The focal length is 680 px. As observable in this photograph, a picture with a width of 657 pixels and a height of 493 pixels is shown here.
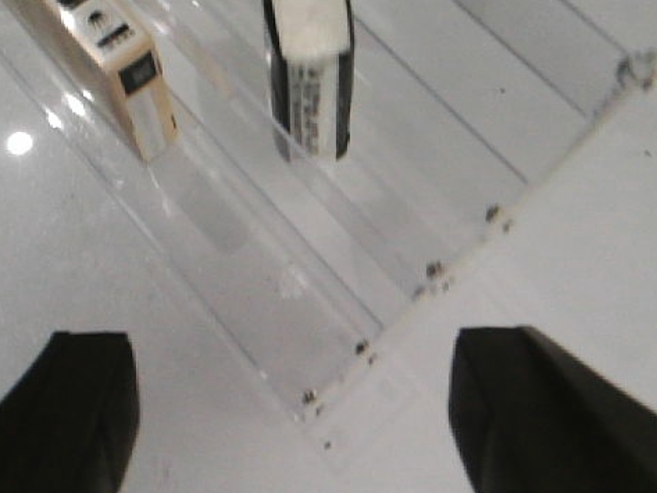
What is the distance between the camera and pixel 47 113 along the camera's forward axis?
34.5 centimetres

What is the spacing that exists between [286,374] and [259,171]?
10.2 cm

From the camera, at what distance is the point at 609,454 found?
0.08 m

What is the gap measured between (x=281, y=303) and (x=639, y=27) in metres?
0.25

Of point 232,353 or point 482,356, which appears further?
point 232,353

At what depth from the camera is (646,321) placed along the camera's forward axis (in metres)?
0.34

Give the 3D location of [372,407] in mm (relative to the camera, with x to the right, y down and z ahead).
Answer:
(20, 72, 317)

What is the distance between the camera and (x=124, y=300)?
1.057 ft

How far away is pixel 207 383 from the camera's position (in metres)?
0.32

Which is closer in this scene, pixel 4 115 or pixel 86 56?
pixel 86 56

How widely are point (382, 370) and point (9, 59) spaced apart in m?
0.25

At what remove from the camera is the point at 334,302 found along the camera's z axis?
33.0 cm

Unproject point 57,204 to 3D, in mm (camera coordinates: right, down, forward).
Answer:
(-135, -21, 332)

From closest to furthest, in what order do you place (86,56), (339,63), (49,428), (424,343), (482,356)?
(49,428) → (482,356) → (339,63) → (86,56) → (424,343)

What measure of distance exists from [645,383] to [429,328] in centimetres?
10.0

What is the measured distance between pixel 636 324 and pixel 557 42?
0.16 metres

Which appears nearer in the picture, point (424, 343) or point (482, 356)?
point (482, 356)

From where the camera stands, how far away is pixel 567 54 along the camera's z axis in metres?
0.38

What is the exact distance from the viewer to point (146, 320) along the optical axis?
12.62 inches

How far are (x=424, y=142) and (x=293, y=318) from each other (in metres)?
0.12

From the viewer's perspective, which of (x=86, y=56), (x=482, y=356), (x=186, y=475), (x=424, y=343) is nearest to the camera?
(x=482, y=356)

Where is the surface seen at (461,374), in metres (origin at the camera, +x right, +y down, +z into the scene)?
(0.021, 0.020, 0.112)

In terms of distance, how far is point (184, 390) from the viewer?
313mm
